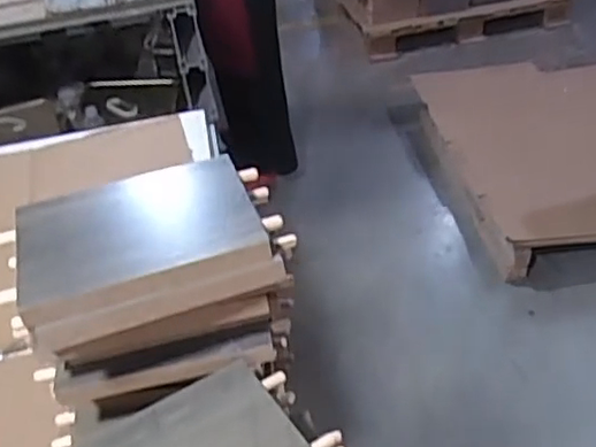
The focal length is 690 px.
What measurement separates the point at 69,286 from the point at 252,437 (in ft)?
0.473

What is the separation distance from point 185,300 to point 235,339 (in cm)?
6.7

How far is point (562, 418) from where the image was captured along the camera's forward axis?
160.4 cm

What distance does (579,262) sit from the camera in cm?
202.1

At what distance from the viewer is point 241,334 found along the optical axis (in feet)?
1.611

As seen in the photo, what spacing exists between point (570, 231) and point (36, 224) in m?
1.814

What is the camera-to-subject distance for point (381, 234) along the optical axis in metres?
2.174

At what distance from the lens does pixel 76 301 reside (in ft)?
1.361

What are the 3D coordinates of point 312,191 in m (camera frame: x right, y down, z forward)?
(0.053, -0.102, 2.372)

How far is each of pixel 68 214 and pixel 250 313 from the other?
0.144 metres

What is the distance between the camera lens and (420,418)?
1.619 meters

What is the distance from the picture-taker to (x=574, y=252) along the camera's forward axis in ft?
6.688

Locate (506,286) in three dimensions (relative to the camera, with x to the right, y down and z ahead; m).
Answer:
(0.605, 0.186, 1.955)

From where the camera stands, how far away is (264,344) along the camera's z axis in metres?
0.491

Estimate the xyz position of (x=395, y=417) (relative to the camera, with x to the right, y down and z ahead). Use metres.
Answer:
(0.237, 0.473, 1.625)

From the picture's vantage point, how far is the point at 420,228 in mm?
2262

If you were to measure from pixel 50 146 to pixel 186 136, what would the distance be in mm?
205
